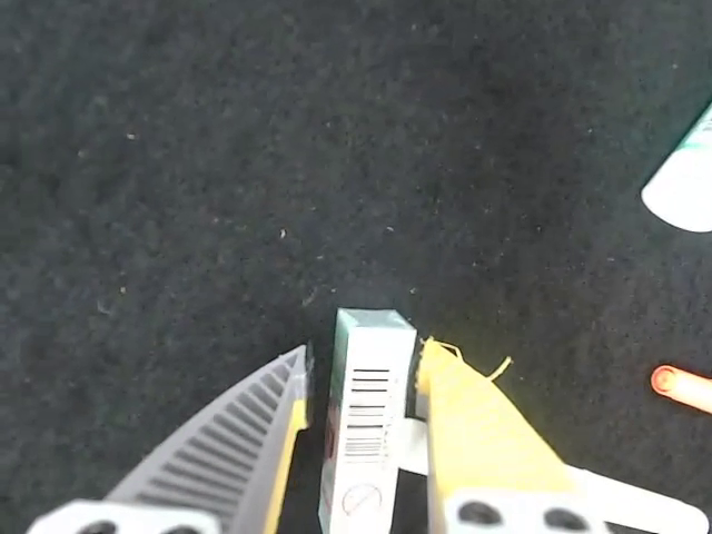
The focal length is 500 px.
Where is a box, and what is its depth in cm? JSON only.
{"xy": [365, 423], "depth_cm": 11.6}
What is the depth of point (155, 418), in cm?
12.3
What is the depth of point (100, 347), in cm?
11.5
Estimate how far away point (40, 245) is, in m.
0.107
